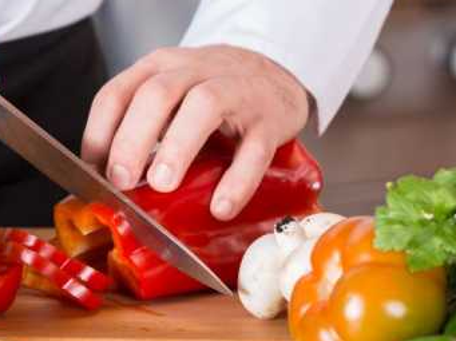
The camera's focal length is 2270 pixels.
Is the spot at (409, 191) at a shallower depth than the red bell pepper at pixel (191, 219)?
yes
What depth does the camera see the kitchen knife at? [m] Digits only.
1.151
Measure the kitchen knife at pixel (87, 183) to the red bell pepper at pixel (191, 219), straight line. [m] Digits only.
0.061
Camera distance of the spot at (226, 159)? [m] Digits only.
1.200
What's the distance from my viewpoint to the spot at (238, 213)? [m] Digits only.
1.182
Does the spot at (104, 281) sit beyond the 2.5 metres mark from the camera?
no
